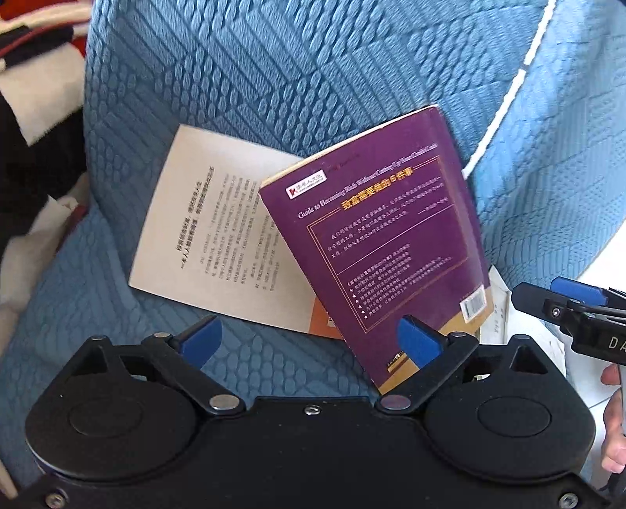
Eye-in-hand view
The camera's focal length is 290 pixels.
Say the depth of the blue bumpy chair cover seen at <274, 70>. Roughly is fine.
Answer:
0.18 m
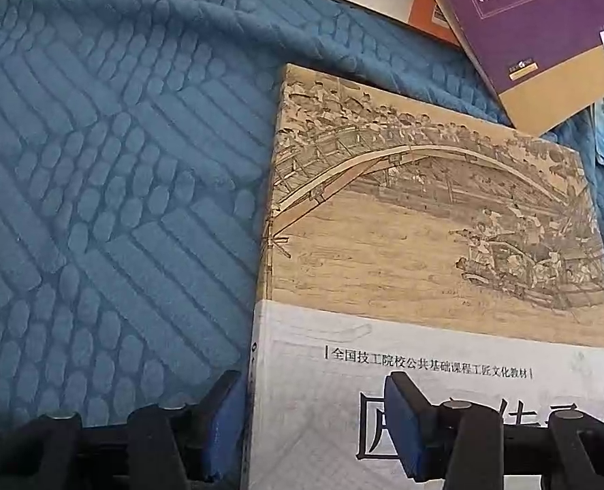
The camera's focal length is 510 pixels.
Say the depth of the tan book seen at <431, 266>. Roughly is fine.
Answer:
0.21 m
